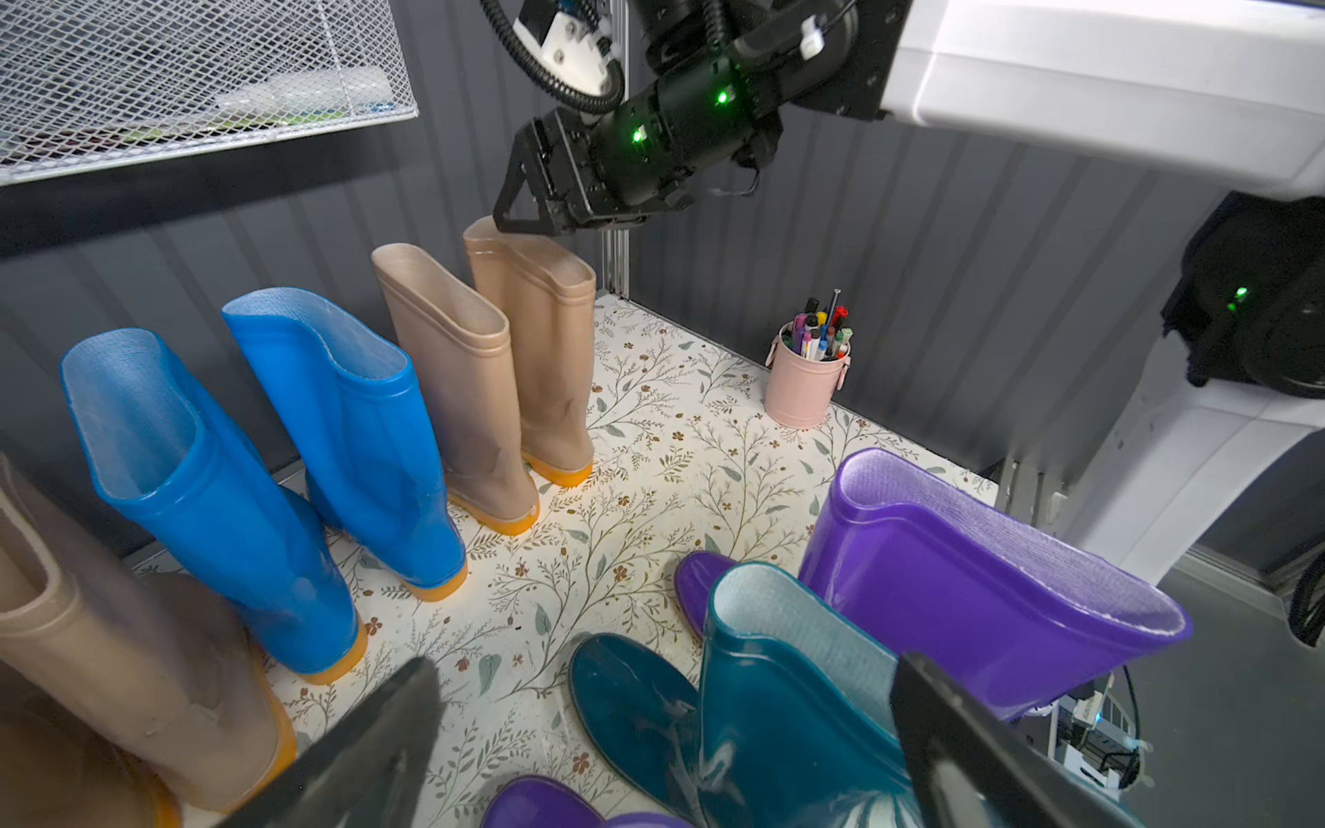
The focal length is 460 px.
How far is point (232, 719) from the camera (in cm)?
31.4
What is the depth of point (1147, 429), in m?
0.28
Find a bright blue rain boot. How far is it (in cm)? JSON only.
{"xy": [337, 377], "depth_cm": 29.8}
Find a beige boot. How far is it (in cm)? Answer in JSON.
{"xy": [453, 332], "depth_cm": 34.5}
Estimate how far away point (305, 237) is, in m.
0.51
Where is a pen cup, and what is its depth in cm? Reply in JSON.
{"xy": [802, 383], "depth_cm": 62.8}
